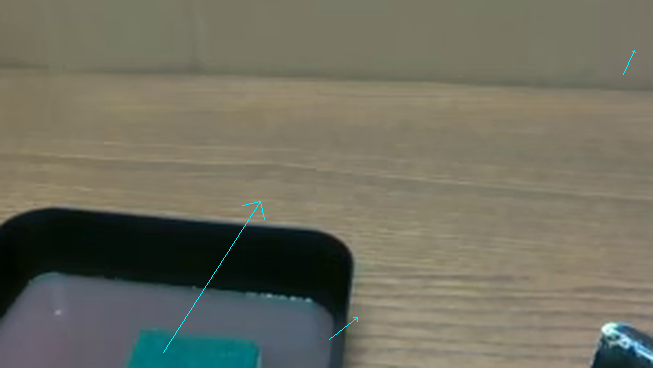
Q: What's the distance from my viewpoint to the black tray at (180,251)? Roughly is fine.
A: 0.38 metres.
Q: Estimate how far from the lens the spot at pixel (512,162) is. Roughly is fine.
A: 0.51 metres.
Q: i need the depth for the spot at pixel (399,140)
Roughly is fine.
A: 0.53 metres.
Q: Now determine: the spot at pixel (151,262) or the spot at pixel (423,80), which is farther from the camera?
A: The spot at pixel (423,80).
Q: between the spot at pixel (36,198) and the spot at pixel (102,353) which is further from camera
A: The spot at pixel (36,198).
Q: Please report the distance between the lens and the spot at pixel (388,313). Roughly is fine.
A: 0.38 metres.
